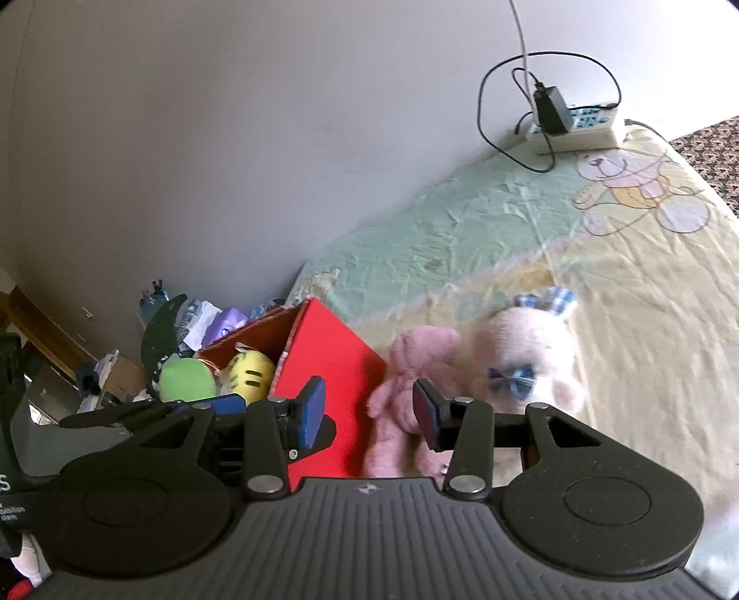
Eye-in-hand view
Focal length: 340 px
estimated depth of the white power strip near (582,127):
39 cm.
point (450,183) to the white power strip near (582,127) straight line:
28 cm.
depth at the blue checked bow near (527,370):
23 cm.
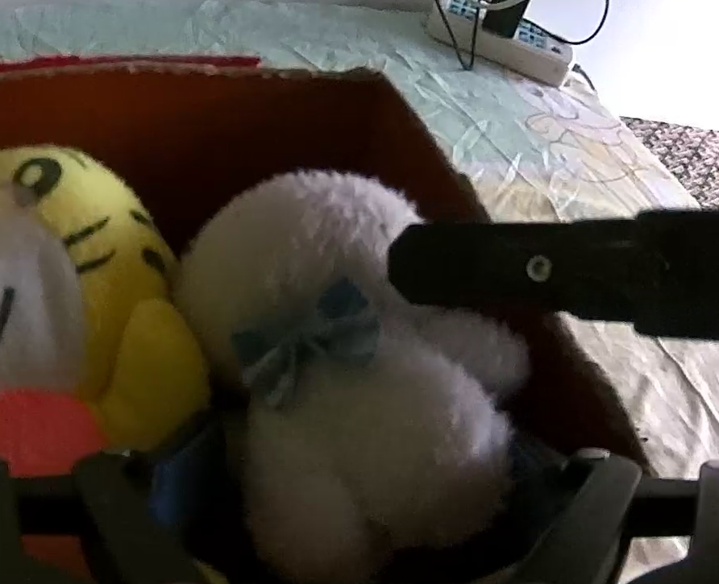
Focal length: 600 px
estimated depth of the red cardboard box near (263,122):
22 cm.
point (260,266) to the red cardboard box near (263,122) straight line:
10 cm.
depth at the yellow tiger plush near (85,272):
14 cm.
